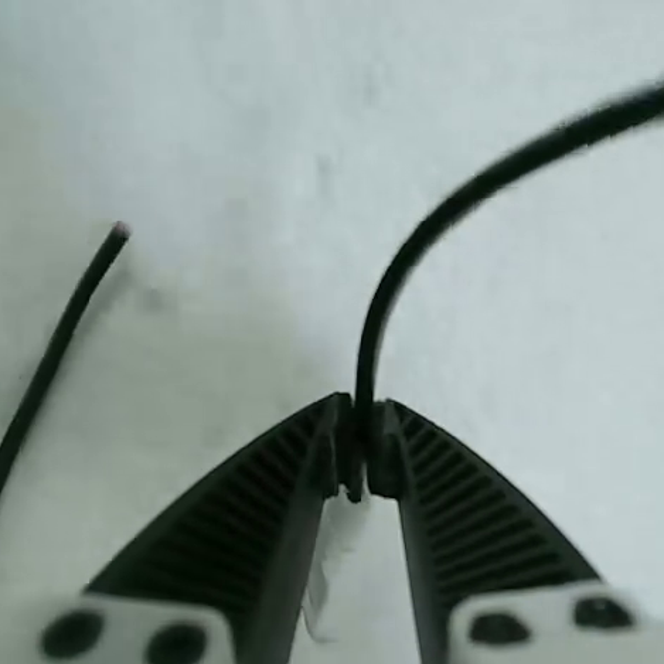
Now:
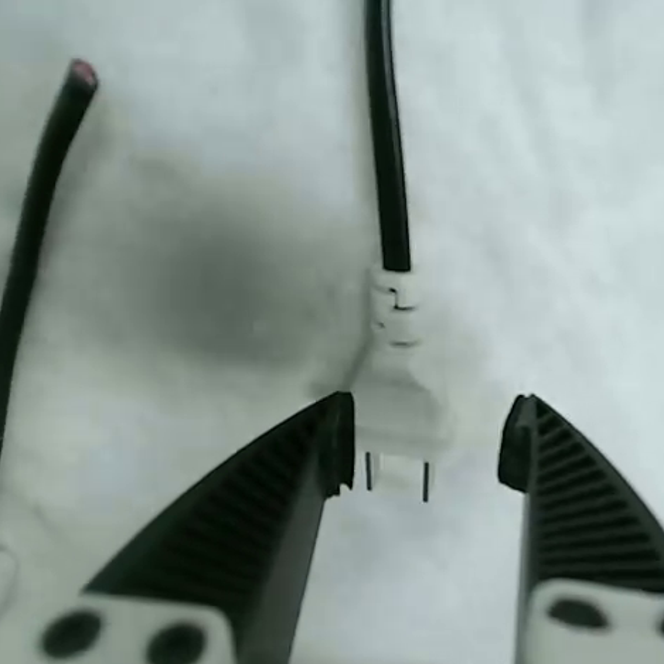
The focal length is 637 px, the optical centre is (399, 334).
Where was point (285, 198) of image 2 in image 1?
[251, 331]
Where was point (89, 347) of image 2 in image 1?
[79, 454]
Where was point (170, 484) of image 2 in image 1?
hidden
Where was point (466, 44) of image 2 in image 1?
[381, 229]
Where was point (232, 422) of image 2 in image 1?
hidden
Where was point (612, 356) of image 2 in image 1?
hidden
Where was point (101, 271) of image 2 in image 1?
[103, 385]
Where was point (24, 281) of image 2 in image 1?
[42, 391]
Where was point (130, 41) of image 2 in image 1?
[159, 220]
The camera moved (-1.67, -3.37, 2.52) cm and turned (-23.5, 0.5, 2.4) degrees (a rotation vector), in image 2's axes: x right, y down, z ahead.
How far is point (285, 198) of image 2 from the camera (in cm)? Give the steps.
Match in image 1: (251, 331)
Lens distortion: small
Corrected for the turn = (251, 331) rotated by (23.5, -0.5, -2.4) degrees = (225, 61)
Parallax in y = 61 − 198 = -137 px
Pixels from centre = 61 − 334 = -273 px
Depth = (focal length × move down − pixels from centre × move ahead) ÷ parallax = (637 × (-3.37) − (-273) × 2.52) ÷ (-137) = (-2146.69 − (-687.96)) ÷ (-137) = -1458.73 ÷ (-137) = 10.6 cm
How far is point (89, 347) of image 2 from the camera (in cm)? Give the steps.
Match in image 1: (79, 454)
Lens distortion: small
Corrected for the turn = (79, 454) rotated by (23.5, -0.5, -2.4) degrees = (71, 203)
Parallax in y = 203 − 347 = -144 px
Pixels from centre = 203 − 334 = -131 px
Depth = (focal length × move down − pixels from centre × move ahead) ÷ parallax = (637 × (-3.37) − (-131) × 2.52) ÷ (-144) = (-2146.69 − (-330.12)) ÷ (-144) = -1816.57 ÷ (-144) = 12.6 cm
